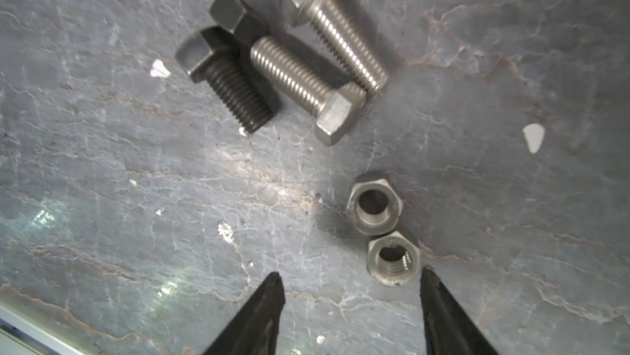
the silver nut near (393,263) forward distance from tips along the gripper's pointing direction - 0.024 m
the silver nut near (393,263) side relative to gripper (left/right) - right
